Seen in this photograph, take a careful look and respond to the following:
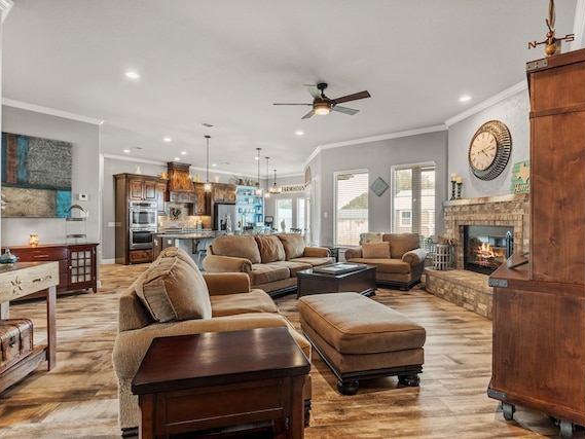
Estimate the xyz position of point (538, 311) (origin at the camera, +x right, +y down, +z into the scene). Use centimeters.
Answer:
(134, 50, 173)

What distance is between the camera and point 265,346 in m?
1.28

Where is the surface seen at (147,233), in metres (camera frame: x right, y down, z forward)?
(-3.81, 0.38, 8.40)

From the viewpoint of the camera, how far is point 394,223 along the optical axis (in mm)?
6633

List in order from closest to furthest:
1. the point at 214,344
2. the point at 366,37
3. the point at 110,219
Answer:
the point at 214,344, the point at 366,37, the point at 110,219

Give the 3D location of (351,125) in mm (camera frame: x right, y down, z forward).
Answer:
(1095, -1746, 5967)

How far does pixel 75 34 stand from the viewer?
2.92 m

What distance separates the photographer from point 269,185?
42.4 feet

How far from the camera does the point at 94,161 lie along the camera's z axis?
533 centimetres

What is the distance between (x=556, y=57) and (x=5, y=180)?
6.06 m

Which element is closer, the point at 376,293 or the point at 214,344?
the point at 214,344

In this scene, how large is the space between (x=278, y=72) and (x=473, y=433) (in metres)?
3.65

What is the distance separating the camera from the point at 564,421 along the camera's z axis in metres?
1.66

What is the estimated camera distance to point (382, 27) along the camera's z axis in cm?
283

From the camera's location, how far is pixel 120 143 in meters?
7.23

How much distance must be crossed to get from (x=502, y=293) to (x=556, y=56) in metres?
1.31

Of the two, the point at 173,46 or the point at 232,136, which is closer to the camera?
the point at 173,46

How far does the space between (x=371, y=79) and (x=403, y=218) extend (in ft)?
11.0

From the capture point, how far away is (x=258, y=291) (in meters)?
2.98

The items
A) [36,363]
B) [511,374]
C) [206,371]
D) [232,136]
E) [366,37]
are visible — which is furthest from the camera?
[232,136]

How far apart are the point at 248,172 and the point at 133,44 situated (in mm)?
8602

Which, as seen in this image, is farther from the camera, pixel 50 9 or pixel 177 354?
pixel 50 9

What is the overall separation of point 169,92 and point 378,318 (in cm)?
386
